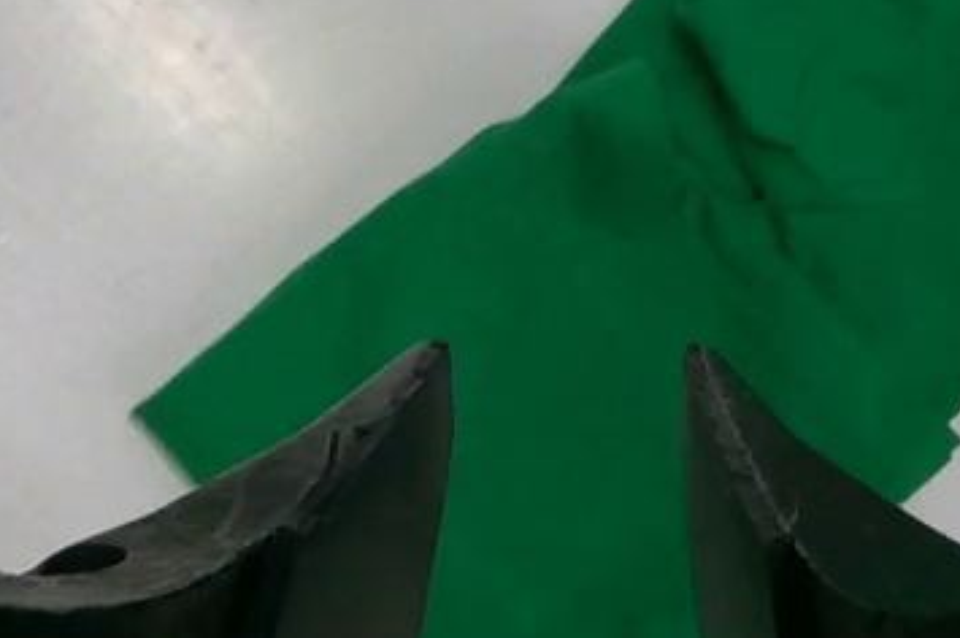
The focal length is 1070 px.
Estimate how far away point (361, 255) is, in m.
0.302
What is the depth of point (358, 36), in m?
0.321
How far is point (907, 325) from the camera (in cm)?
36.1
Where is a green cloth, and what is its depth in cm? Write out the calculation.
Location: (907, 82)
Edge pixels: (573, 74), (940, 464)
Apparent size = sqrt((940 - 573)**2 + (464 - 74)**2) = 536 px
True size ~ 17.6 cm
Depth = focal length * true size / apparent size = 1070 * 17.6 / 536 = 35.1 cm
